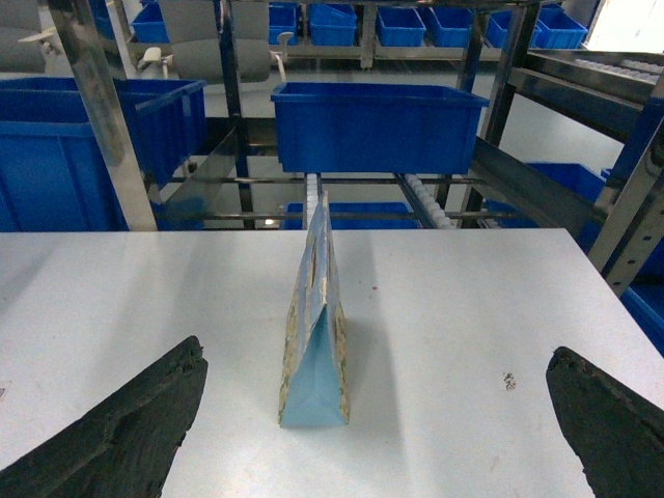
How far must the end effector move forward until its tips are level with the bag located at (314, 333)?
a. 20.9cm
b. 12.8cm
b
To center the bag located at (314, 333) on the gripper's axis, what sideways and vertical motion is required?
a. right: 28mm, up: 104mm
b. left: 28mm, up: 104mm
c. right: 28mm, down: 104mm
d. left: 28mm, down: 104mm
d
